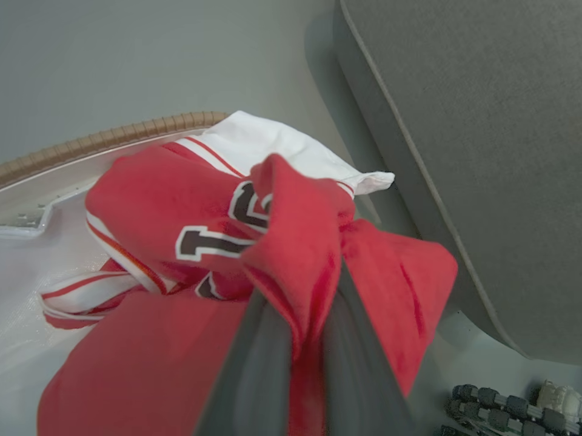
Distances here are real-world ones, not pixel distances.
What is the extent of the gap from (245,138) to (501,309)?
1.104 feet

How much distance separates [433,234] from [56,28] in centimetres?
51.7

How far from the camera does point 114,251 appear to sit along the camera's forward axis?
151mm

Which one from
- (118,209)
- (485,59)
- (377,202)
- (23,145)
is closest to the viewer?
(118,209)

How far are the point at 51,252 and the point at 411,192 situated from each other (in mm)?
385

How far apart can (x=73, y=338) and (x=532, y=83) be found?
42.6 centimetres

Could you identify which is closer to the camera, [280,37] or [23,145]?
[23,145]

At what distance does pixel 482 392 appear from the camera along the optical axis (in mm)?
352

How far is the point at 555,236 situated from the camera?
261 millimetres

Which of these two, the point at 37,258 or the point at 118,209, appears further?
the point at 37,258

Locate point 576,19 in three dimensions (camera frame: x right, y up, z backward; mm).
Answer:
(219, 153, -203)

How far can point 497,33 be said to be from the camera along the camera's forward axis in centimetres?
23.9

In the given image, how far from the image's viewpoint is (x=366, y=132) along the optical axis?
477mm

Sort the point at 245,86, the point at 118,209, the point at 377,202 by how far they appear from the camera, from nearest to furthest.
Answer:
the point at 118,209 < the point at 245,86 < the point at 377,202

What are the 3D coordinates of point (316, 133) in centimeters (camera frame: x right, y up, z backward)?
(3.9, 12.7, -43.6)

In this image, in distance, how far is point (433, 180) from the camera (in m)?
0.345

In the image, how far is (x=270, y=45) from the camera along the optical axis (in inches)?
17.12

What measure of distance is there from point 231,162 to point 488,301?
333 millimetres

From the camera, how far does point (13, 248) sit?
0.198 m

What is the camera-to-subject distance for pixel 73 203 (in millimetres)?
210

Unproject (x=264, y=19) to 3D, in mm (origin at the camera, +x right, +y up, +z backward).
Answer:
(-41, 307, -440)

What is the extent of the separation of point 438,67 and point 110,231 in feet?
1.057

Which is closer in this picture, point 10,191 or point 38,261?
point 10,191
